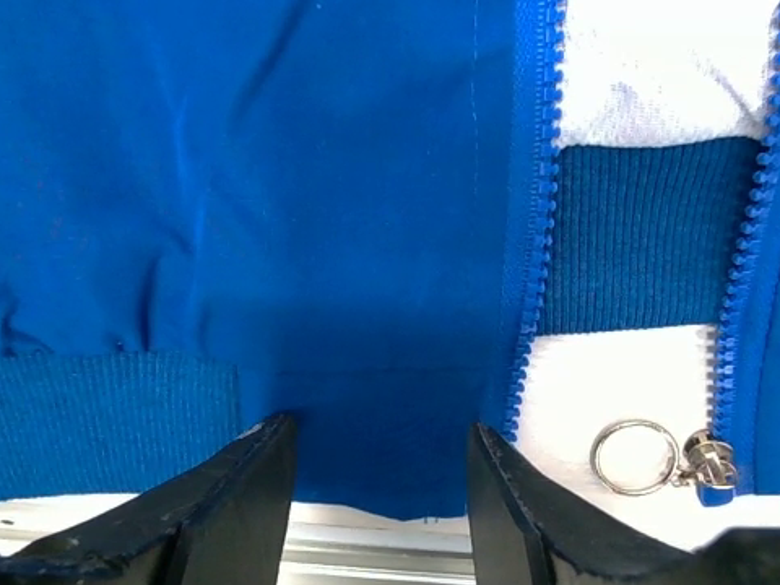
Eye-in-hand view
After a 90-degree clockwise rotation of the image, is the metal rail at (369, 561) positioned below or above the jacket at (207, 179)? below
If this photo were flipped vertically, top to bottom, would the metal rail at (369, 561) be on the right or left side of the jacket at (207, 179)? right
